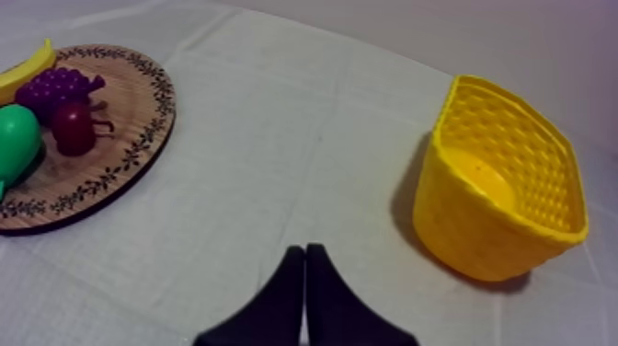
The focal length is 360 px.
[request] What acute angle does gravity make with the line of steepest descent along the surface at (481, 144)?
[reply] 9 deg
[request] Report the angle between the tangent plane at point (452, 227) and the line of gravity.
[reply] 10 deg
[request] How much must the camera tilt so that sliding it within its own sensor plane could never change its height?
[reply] 44 deg
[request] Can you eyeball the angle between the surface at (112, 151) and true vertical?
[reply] 79 deg
